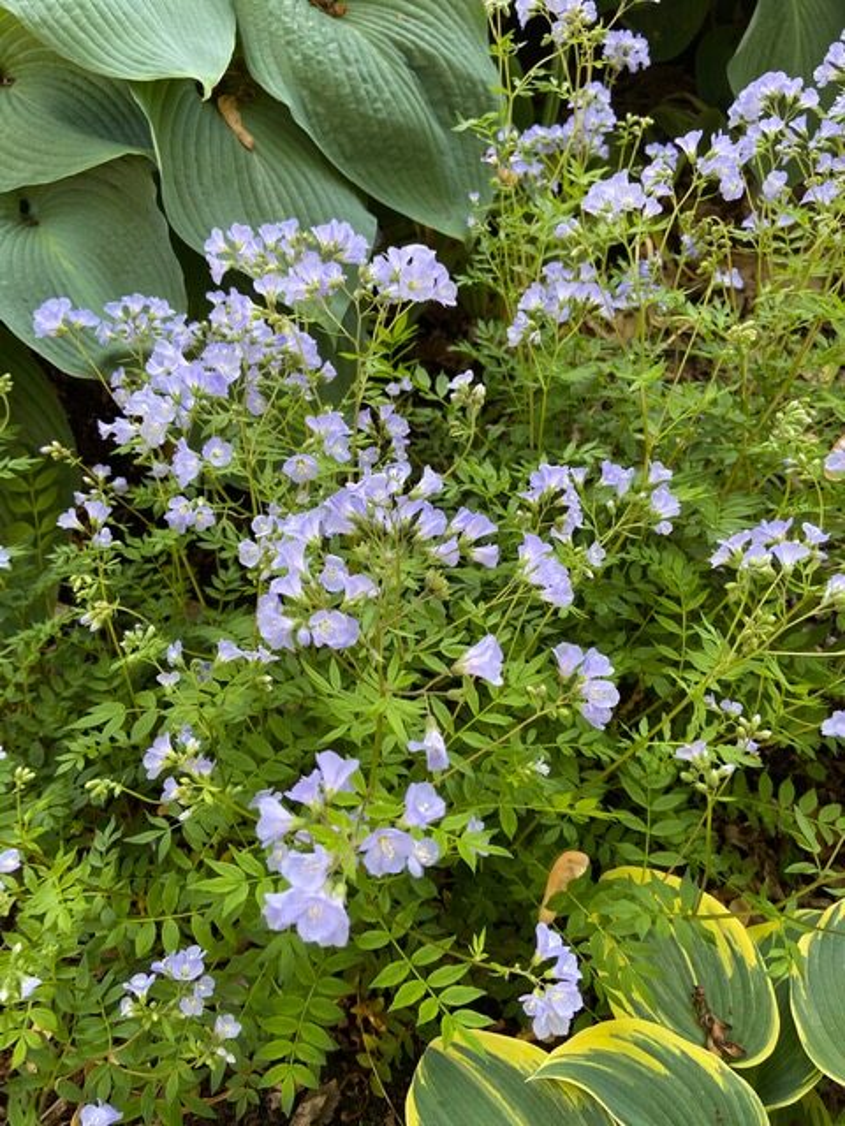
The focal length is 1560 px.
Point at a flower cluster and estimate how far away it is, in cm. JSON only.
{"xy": [342, 841], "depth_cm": 56.6}
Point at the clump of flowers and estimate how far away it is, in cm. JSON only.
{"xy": [553, 987], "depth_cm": 63.7}
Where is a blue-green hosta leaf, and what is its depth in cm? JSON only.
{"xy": [242, 166], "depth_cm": 103.8}
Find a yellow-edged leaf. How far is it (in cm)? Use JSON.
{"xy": [653, 1077], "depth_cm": 70.6}
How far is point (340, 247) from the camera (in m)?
0.764
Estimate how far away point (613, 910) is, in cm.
70.0
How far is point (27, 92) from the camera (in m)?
1.057
